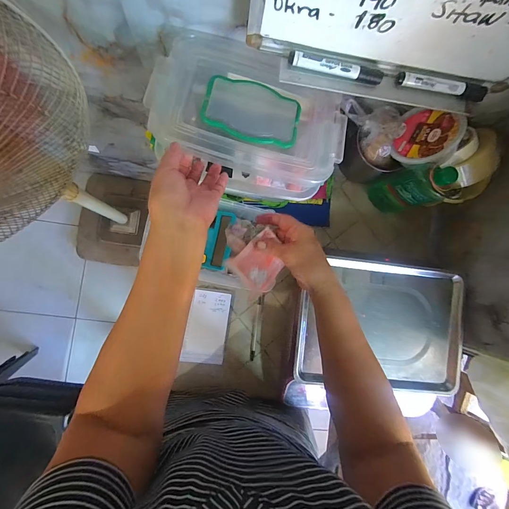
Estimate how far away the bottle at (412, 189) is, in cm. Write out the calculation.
Edge pixels: (366, 194), (458, 177)
Physical size parallel to the image plane ≈ 18.0 cm
Size in the image = √((458 − 366)² + (194 − 177)²) = 94 px
Focal length ≈ 280 px
Depth = focal length × physical size / size in the image = 280 × 18.0 / 94 = 53.6 cm
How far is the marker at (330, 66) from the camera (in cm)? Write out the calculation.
Edge pixels: (288, 57), (382, 79)
Physical size parallel to the image plane ≈ 13.7 cm
Size in the image = √((382 − 288)² + (79 − 57)²) = 97 px
Depth = focal length × physical size / size in the image = 280 × 13.7 / 97 = 39.5 cm
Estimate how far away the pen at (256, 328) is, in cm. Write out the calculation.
Edge pixels: (259, 296), (253, 361)
Physical size parallel to the image plane ≈ 14.0 cm
Size in the image = √((259 − 253)² + (361 − 296)²) = 65 px
Depth = focal length × physical size / size in the image = 280 × 14.0 / 65 = 60.3 cm
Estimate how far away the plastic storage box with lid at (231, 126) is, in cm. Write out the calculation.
Edge pixels: (147, 84), (337, 158)
Physical size parallel to the image plane ≈ 33.1 cm
Size in the image = √((337 − 147)² + (158 − 84)²) = 204 px
Depth = focal length × physical size / size in the image = 280 × 33.1 / 204 = 45.4 cm
